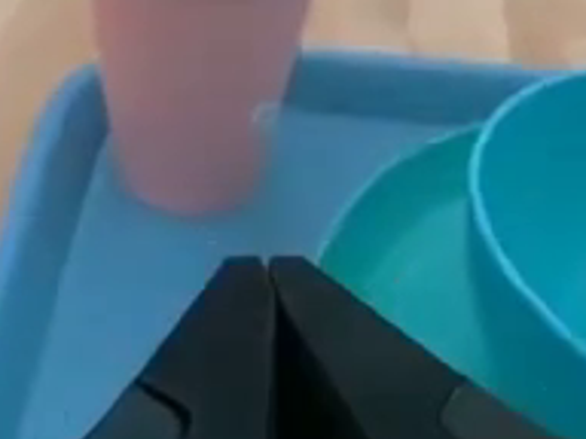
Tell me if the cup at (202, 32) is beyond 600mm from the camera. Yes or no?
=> No
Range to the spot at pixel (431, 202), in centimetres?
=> I'd say 33.5cm.
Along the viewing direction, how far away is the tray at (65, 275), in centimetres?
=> Depth: 32.0cm.
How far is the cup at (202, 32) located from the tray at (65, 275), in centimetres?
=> About 9.3cm apart.
